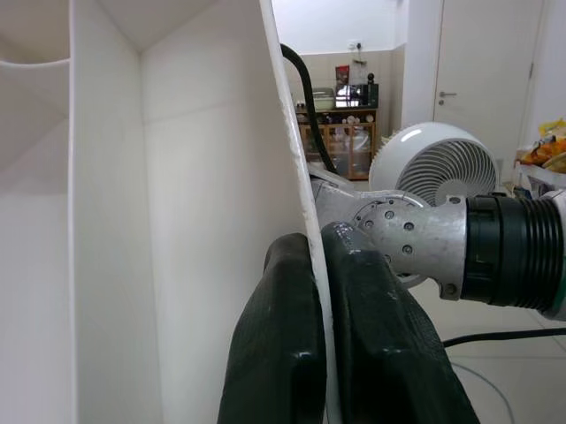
How far is it from the point at (456, 253) over to the table seen at (195, 222) in meters? Number only.
Answer:
0.132
Looking at this photo, would you say the point at (472, 215) is nearer to the camera than the table seen at (195, 222)?
Answer:
No.
the depth at the point at (144, 194) in meters? Number only.
Answer:
0.159
The point at (456, 253) or the point at (103, 26), farther from camera?
Answer:
point at (456, 253)
